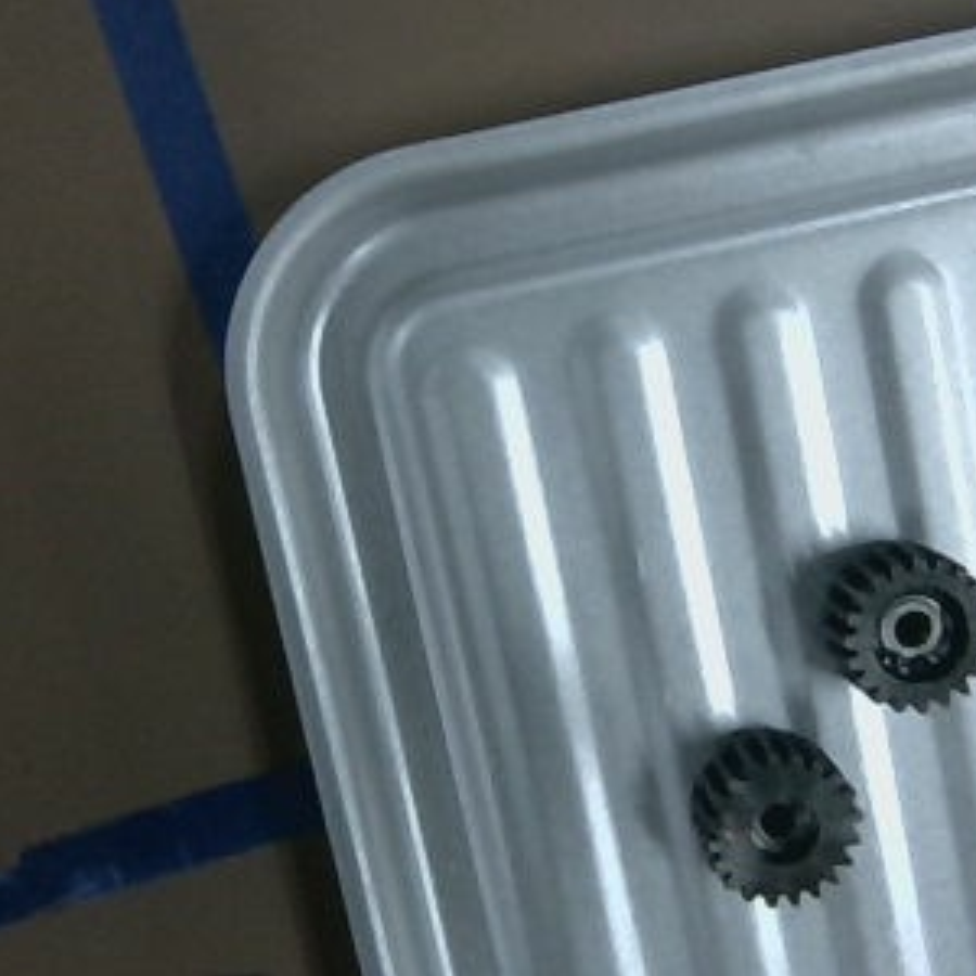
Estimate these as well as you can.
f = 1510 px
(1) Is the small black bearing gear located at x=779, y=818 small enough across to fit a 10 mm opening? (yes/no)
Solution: no
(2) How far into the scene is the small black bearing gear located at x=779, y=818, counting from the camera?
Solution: 20.7 cm
